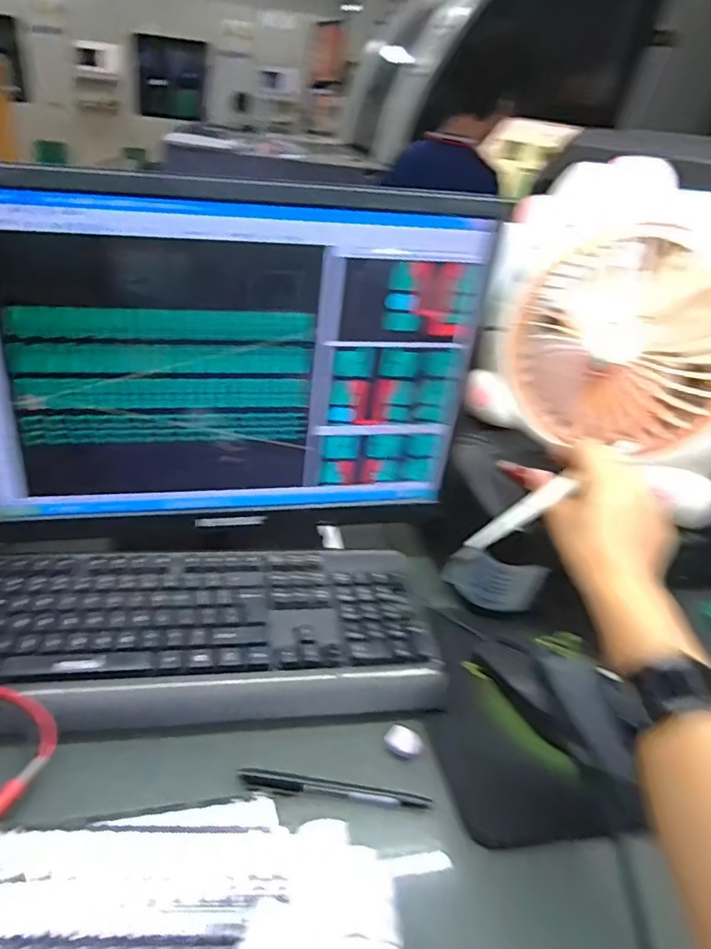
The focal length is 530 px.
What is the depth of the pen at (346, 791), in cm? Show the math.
Edges: (237, 777), (431, 805)
Physical size across the view: about 14.0 cm
Size in the image = sqrt((431 - 237)^2 + (805 - 777)^2) = 196 px
Depth = focal length * physical size / size in the image = 530 * 14.0 / 196 = 37.9 cm
